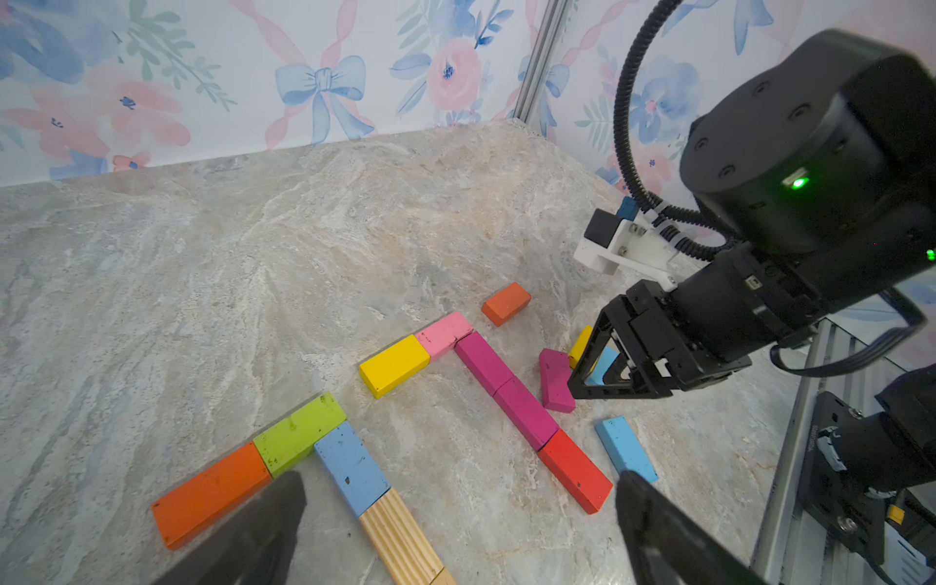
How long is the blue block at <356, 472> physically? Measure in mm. 59 mm.
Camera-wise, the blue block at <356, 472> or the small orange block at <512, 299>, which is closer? The blue block.
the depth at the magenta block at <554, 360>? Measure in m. 0.353 m.
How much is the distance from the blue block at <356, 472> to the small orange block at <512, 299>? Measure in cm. 23.8 cm.
